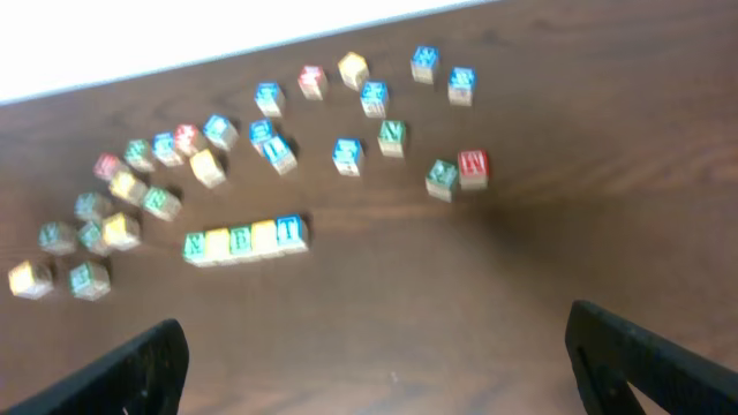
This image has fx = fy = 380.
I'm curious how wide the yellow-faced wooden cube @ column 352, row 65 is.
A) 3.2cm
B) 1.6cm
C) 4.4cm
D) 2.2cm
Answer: C)
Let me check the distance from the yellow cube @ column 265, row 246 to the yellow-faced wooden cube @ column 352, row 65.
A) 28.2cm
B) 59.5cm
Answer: A)
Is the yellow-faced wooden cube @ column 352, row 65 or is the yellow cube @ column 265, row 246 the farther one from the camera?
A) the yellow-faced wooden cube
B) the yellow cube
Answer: A)
